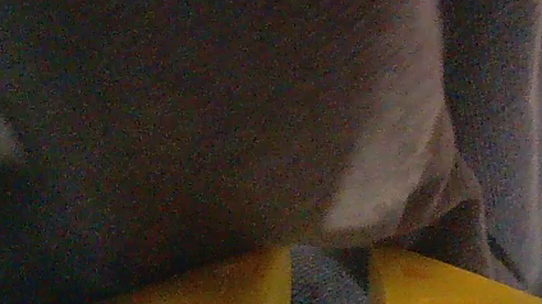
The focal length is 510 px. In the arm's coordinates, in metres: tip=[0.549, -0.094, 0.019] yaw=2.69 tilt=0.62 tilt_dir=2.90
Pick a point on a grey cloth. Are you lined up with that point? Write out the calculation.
Grey cloth: at (237, 13)
Spot straight below the gripper: (326, 267)
Gap right in the picture ≈ -0.015 m
Gap up in the picture ≈ 0.048 m
Picture right, in the arm's axes = (cos(yaw), sin(yaw)) = (cos(2.69), sin(2.69)) = (-0.900, 0.436)
Picture up, in the arm's axes = (-sin(yaw), cos(yaw)) = (-0.436, -0.900)
Move = gap right × picture right + gap up × picture up = -0.015 × (-0.900, 0.436) + 0.048 × (-0.436, -0.900) = (-0.007, -0.050) m
Target = tip + move = (0.549, -0.094) + (-0.007, -0.050) = (0.542, -0.144) m
Length of the move = √((-0.007)² + (-0.050)²) = 0.050 m
Lined up (within 0.02 m)? 0.050 ≥ 0.02, so no
